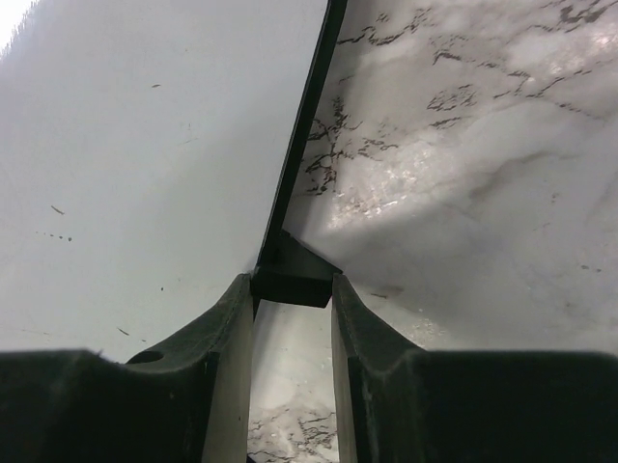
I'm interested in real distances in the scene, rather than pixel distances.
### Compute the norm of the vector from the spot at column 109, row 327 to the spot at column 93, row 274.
Roughly 2.8 cm.

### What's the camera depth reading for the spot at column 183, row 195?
Close to 15.8 cm.

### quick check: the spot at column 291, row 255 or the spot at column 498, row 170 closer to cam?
The spot at column 498, row 170 is nearer the lens.

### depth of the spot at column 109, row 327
Somewhere near 17.7 cm.

